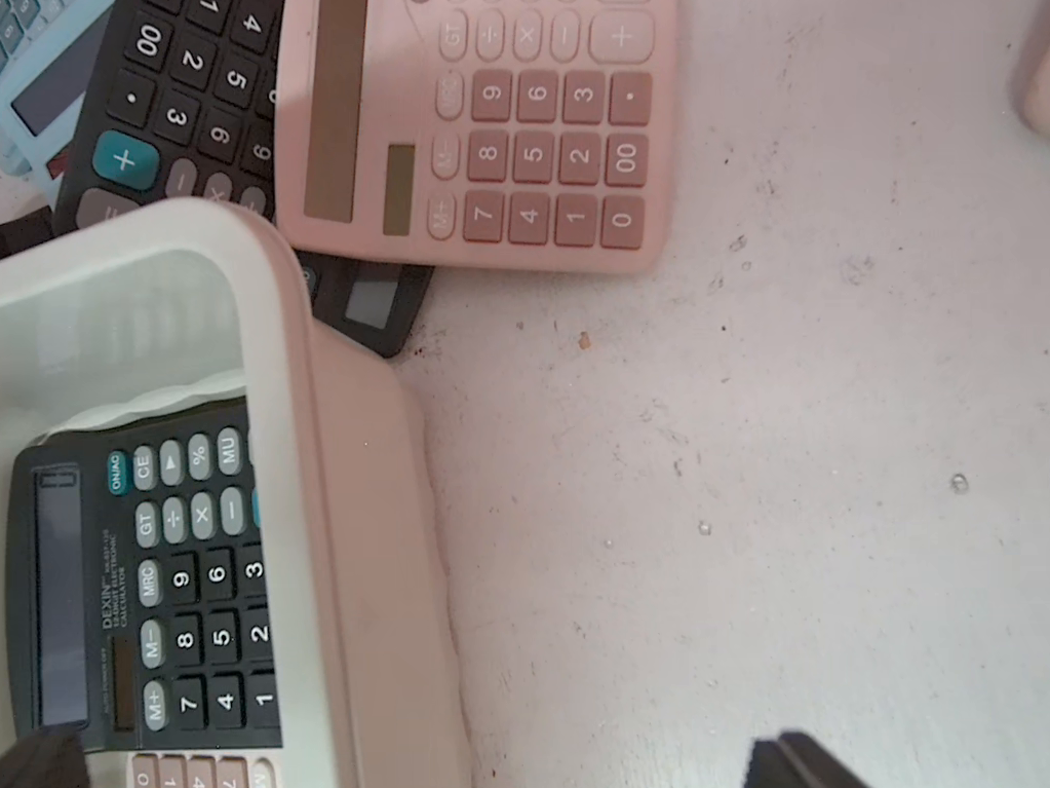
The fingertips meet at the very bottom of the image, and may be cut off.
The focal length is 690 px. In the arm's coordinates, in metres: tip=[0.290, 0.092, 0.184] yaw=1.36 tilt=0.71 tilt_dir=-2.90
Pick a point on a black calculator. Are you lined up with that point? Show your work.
Black calculator: at (178, 118)
Going straight down, the gripper lands at: (597, 604)
Error right in the picture ~ -0.147 m
Error up in the picture ~ 0.172 m
Picture right, in the arm's axes = (cos(yaw), sin(yaw)) = (cos(1.36), sin(1.36)) = (0.209, 0.978)
Picture up, in the arm's axes = (-sin(yaw), cos(yaw)) = (-0.978, 0.209)
Move = error right * picture right + error up * picture up = -0.147 * (0.209, 0.978) + 0.172 * (-0.978, 0.209) = (-0.199, -0.108) m
Goal = tip + move = (0.290, 0.092) + (-0.199, -0.108) = (0.091, -0.016) m
Distance to move = sqrt((-0.199)**2 + (-0.108)**2) = 0.226 m
Lined up (within 0.02 m)? 0.226 >= 0.02, so no
